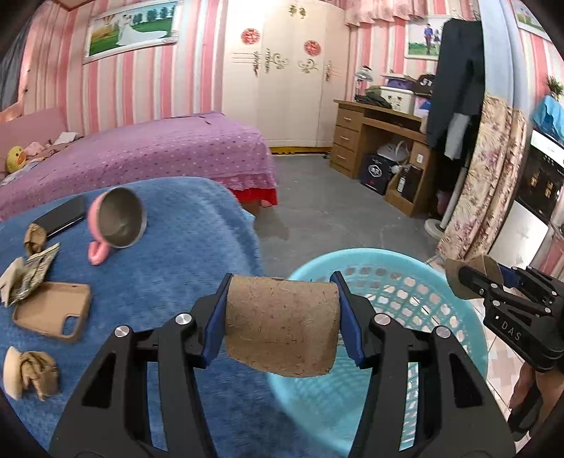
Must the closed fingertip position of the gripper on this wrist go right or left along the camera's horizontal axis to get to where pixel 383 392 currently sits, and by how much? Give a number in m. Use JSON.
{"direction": "right", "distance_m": 0.028}

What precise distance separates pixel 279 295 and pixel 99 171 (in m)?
1.053

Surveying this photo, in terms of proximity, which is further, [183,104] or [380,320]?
[183,104]

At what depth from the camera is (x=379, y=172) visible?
5.662ft

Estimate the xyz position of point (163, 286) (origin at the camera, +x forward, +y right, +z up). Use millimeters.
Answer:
(192, -120, -63)

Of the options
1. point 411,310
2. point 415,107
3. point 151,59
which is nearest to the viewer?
point 411,310

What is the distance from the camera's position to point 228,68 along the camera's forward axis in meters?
1.783

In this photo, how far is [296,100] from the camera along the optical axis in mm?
2263

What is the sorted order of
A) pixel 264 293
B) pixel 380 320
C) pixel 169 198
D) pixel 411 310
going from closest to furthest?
pixel 380 320
pixel 264 293
pixel 411 310
pixel 169 198

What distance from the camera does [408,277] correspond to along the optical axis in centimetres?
25.9

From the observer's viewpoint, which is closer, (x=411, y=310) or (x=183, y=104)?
(x=411, y=310)

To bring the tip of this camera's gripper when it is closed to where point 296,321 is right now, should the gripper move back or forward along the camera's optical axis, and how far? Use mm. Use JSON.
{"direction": "back", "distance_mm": 38}

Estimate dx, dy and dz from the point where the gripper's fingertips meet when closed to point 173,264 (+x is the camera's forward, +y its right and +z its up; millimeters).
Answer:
(86, -118, -10)

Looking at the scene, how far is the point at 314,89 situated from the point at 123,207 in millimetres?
2648

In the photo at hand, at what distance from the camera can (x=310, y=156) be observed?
2.551m

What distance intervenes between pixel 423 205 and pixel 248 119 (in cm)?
192.1

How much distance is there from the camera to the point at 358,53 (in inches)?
79.45

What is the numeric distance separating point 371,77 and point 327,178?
3.857 feet

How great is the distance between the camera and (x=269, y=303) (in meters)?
0.096

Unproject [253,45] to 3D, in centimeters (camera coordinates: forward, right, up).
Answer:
(172.5, -30.2, 189.3)

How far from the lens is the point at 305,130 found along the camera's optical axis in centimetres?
251.2

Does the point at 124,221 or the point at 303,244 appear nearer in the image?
the point at 124,221

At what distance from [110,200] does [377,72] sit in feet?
9.049

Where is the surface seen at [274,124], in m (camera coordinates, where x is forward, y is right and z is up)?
(2.333, -0.088, 1.146)

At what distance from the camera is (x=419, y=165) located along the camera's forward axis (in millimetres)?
1296

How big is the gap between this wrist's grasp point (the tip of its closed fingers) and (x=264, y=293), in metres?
0.032
